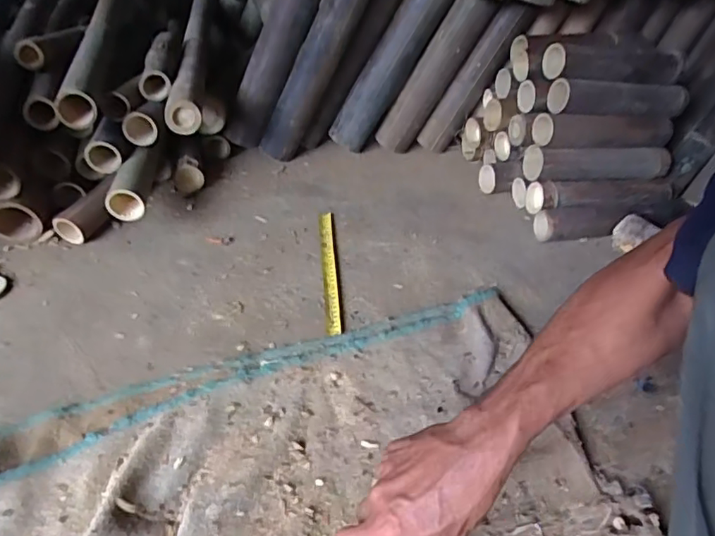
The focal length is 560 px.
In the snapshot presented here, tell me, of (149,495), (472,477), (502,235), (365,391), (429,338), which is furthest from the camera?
(502,235)

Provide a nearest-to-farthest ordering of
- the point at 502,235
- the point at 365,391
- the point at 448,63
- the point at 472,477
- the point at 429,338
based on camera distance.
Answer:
the point at 472,477 < the point at 365,391 < the point at 429,338 < the point at 502,235 < the point at 448,63

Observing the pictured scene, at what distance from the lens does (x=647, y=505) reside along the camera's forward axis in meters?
0.58

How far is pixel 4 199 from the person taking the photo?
0.82 m

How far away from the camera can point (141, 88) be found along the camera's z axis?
918mm

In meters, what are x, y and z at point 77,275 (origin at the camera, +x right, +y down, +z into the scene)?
(-0.415, 0.011, 0.824)

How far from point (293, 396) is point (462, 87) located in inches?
28.59

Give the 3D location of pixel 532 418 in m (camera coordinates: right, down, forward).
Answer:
(0.130, 0.111, 0.412)

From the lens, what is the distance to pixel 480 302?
801mm

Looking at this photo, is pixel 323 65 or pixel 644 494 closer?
pixel 644 494

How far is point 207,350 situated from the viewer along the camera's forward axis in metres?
0.72

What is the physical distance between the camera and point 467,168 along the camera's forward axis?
44.39 inches

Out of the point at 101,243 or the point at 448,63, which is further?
the point at 448,63

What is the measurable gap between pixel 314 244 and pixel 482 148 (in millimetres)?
407

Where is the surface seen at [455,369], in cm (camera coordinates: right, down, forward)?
(12.6, 13.0, 71.6)

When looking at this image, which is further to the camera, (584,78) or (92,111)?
(584,78)

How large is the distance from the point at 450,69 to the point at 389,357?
62.3 cm

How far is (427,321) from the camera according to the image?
781mm

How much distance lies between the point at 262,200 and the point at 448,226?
1.093 ft

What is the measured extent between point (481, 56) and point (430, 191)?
0.28m

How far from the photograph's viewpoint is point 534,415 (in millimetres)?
412

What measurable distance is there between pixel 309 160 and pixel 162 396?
1.940 feet

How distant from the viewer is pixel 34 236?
0.85 m
